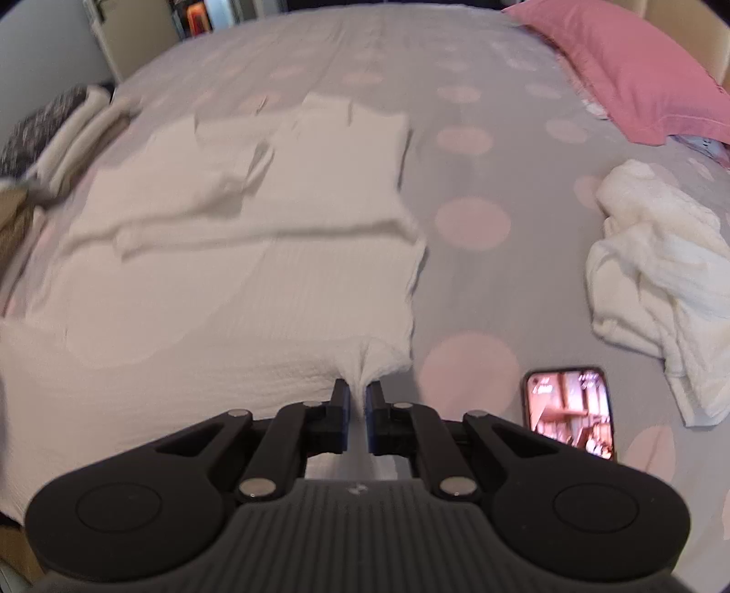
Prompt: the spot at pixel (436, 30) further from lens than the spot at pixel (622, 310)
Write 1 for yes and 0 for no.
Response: 1

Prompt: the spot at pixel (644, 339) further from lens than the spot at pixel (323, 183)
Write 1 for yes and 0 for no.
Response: 0

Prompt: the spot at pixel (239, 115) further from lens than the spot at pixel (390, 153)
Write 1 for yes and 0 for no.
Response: 1

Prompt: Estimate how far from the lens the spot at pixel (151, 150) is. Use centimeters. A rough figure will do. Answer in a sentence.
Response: The spot at pixel (151, 150) sits 43 cm from the camera.

